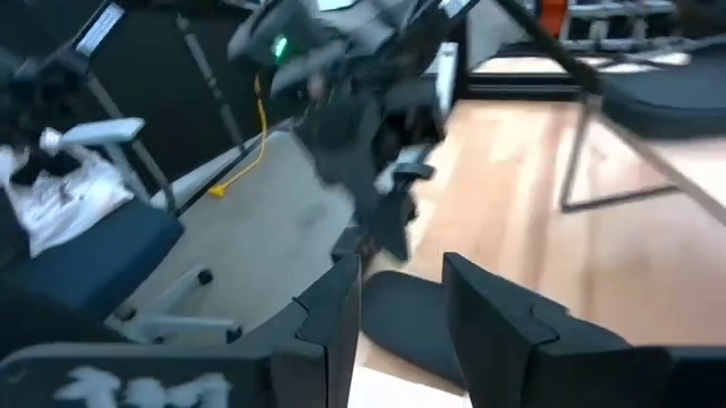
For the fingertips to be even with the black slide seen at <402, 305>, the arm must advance 8 inches.
